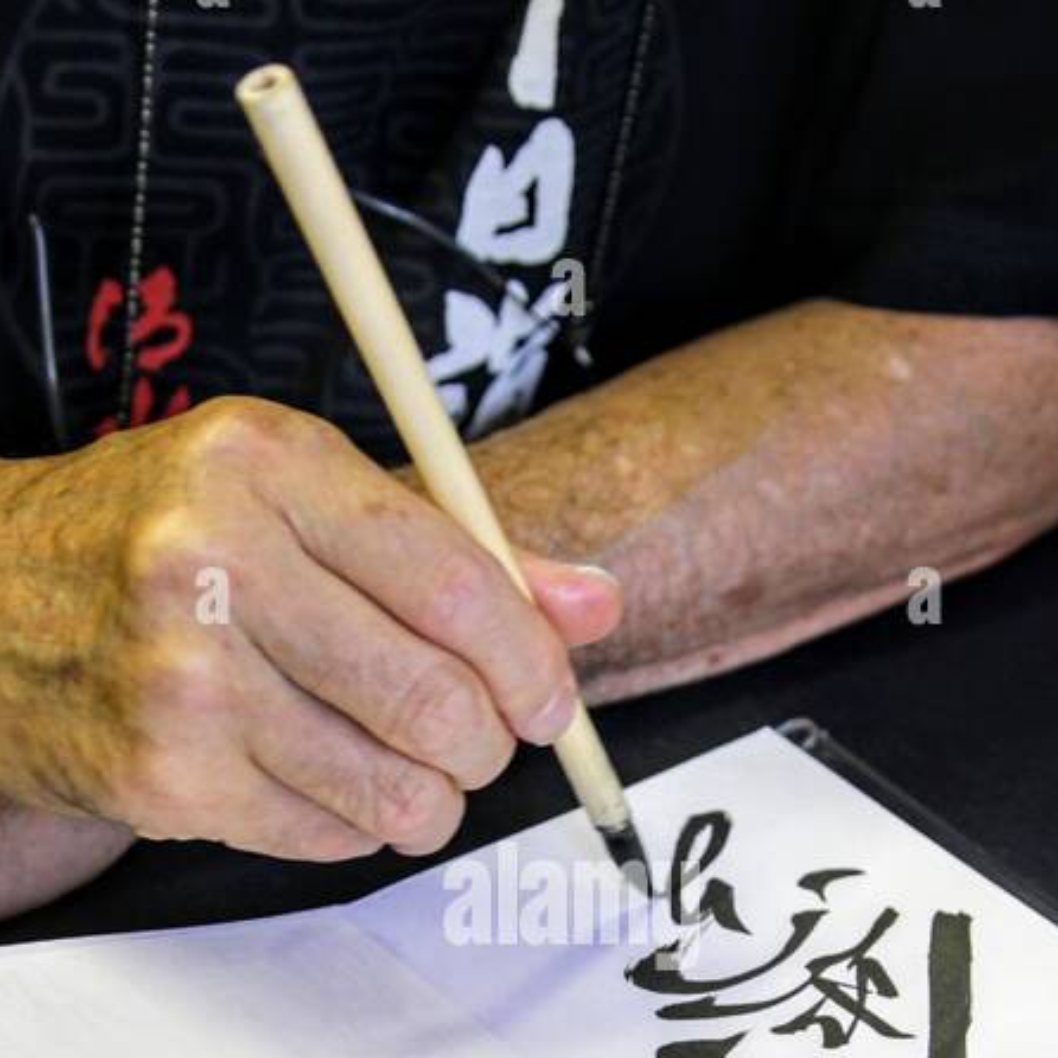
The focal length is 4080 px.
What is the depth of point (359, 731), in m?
0.925
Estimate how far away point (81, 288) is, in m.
1.132
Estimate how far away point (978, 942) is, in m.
0.957
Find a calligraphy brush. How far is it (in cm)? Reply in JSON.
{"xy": [413, 399], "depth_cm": 92.6}
